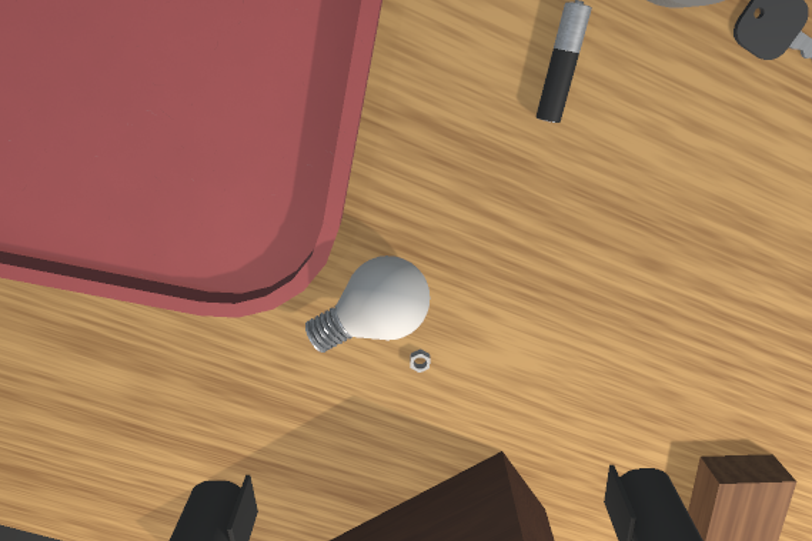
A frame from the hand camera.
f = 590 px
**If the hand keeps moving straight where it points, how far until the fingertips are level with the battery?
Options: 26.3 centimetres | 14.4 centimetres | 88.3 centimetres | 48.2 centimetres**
14.4 centimetres

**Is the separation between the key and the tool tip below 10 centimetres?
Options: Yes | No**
No

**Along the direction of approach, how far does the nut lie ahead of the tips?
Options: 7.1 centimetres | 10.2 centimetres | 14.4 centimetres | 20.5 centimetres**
14.4 centimetres

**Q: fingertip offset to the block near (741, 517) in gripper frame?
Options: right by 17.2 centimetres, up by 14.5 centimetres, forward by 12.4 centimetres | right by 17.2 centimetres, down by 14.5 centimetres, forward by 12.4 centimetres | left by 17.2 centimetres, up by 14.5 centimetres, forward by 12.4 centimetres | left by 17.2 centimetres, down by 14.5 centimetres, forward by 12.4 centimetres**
right by 17.2 centimetres, down by 14.5 centimetres, forward by 12.4 centimetres

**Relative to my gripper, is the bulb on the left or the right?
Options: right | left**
left

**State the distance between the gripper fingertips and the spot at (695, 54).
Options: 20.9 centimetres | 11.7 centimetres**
20.9 centimetres

